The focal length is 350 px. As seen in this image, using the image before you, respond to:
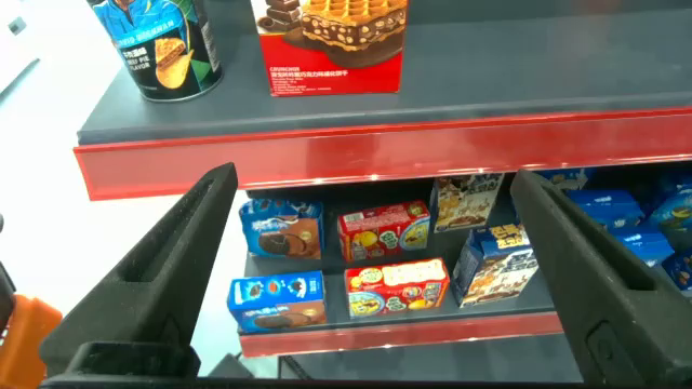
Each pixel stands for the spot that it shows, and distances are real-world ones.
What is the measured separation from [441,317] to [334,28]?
0.467m

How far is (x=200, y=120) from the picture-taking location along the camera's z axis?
0.242 meters

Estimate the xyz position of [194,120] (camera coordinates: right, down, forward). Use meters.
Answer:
(-0.104, -0.054, 0.242)

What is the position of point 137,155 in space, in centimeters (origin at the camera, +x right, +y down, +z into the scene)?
(-13.8, -2.9, 23.3)

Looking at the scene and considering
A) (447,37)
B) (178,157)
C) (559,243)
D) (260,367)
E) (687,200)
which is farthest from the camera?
(260,367)

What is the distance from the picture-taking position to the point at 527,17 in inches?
13.10

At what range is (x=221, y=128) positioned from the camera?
24.0cm

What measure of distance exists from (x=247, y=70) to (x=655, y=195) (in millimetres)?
692

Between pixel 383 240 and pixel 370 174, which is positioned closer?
pixel 370 174

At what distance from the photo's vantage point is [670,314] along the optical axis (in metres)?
0.074

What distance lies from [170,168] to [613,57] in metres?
0.357

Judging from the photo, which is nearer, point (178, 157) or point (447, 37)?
point (178, 157)

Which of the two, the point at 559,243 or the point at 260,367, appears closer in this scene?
the point at 559,243

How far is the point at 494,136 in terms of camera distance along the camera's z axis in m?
0.246

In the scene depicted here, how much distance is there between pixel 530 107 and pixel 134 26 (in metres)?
0.266

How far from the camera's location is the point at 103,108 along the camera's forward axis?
9.89 inches

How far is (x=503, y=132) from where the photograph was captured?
245mm

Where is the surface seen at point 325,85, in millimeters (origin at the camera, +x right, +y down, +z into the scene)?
(-14, -81, 252)

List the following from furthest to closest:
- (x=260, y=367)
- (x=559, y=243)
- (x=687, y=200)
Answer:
(x=260, y=367) > (x=687, y=200) > (x=559, y=243)

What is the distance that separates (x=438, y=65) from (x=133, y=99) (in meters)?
0.235

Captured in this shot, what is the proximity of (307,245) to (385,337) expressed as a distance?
0.193 meters

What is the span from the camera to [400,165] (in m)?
0.254

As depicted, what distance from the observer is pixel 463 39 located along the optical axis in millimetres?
309
